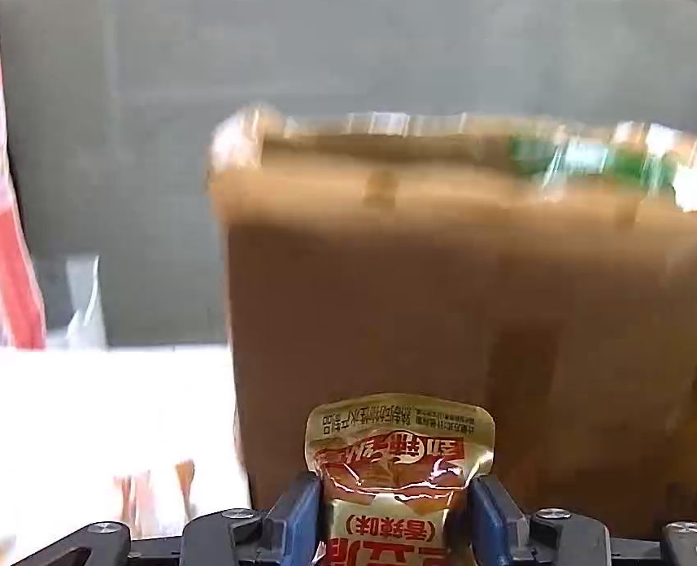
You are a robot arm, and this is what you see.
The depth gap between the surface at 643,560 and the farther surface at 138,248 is 4 ft.
